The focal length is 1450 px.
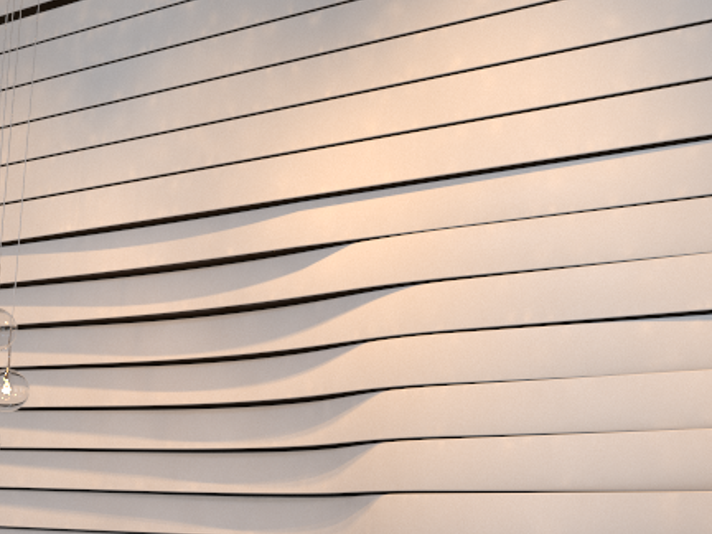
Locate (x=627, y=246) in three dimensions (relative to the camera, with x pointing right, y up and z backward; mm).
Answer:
(836, 64, -4441)

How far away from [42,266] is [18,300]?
0.27 meters

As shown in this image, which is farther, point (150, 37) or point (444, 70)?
point (150, 37)

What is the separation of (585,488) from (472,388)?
0.66 m

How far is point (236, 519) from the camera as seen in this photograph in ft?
20.4

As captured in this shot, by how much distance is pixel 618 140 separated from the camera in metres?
4.53

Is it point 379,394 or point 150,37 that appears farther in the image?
point 150,37

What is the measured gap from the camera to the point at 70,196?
642 centimetres

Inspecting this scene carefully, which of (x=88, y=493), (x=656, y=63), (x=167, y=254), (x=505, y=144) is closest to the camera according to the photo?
(x=656, y=63)

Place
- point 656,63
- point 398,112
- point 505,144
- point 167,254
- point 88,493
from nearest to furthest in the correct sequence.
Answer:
point 656,63 < point 505,144 < point 398,112 < point 167,254 < point 88,493

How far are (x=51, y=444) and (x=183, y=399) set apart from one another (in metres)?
0.86

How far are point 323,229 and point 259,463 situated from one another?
3.88 ft

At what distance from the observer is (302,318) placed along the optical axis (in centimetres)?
556

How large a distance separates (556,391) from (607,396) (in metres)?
0.20

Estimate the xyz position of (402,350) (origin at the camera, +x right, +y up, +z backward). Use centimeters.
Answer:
(16, -29, -501)

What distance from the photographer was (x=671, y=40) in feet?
14.6

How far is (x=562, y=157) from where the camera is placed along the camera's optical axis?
4.69 meters

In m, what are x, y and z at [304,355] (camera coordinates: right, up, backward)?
(-0.20, -0.34, -5.60)

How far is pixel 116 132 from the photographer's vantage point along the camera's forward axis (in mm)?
6273

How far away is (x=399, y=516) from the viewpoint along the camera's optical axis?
15.9 ft

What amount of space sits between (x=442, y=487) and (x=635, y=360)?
2.63ft

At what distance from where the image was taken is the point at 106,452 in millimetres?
6598

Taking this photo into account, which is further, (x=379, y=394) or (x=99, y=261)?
(x=99, y=261)
